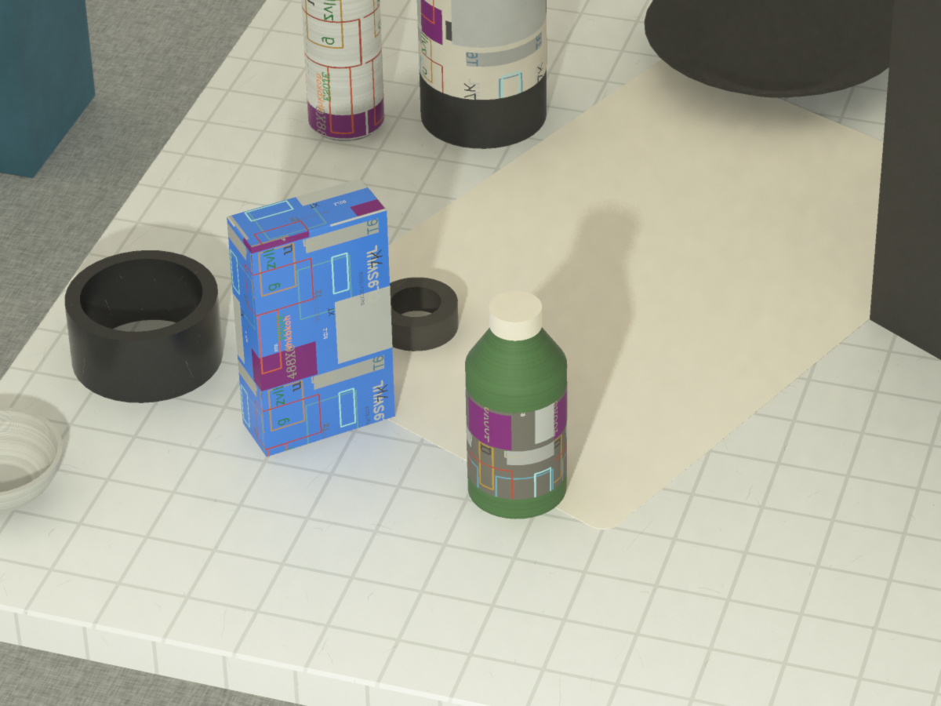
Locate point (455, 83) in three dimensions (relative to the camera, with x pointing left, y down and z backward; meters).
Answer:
(0.010, -0.182, -2.096)

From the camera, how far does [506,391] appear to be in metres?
1.756

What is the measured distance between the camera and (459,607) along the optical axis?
1.753 metres

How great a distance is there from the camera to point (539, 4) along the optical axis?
2.081m

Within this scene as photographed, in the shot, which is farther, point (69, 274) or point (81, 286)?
point (69, 274)

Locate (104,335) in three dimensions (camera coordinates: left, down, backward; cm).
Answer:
(22.2, -1.1, -188.1)

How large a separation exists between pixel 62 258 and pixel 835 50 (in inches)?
60.88

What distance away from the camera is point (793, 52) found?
2206mm

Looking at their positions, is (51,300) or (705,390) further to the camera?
(51,300)

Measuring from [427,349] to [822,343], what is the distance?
24.8cm

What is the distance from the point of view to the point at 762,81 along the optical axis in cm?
217.7

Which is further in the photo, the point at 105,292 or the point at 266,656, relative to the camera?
the point at 105,292

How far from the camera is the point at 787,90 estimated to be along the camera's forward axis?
2166 millimetres

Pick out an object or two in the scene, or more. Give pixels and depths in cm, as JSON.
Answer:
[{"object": "box", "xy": [312, 315], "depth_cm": 181.5}]

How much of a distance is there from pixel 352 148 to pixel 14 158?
162.7cm

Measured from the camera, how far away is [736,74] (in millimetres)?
2184

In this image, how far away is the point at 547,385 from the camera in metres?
1.760

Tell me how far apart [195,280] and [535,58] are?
0.314m
